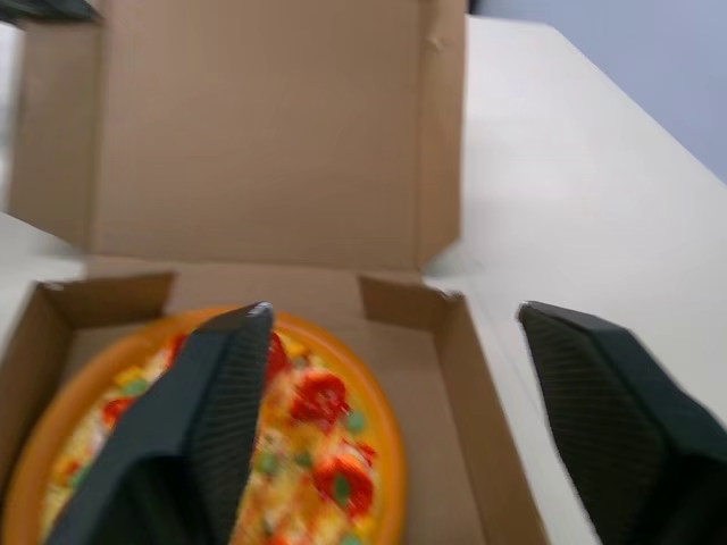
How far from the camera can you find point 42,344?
231mm

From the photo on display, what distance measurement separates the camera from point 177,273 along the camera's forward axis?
28.7 cm

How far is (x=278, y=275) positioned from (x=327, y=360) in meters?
0.081

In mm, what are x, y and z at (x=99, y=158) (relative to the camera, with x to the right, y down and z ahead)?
(-171, -74, 284)

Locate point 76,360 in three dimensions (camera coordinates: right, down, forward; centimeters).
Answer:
(-16.4, 5.0, 25.1)

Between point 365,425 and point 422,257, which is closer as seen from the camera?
point 365,425

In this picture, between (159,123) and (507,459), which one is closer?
(507,459)

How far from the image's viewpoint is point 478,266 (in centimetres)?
35.0

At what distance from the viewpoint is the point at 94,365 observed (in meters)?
0.222

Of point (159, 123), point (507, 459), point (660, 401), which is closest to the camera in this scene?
point (660, 401)

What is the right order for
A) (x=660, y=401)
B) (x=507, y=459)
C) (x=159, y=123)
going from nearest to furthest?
(x=660, y=401)
(x=507, y=459)
(x=159, y=123)

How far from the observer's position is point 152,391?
65 millimetres

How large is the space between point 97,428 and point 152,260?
0.390 ft

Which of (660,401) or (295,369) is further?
(295,369)

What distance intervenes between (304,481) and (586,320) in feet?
0.542

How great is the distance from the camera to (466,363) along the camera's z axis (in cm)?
25.2

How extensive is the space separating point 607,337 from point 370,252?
0.245 metres

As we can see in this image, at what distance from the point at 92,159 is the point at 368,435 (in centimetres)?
24.1

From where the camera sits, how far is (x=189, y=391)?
64 mm

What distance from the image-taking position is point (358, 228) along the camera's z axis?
0.312 m

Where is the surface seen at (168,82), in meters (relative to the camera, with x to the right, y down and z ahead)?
(-0.127, -0.123, 0.287)

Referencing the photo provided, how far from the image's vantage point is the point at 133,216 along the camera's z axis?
290 mm

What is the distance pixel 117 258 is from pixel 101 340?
0.188 ft
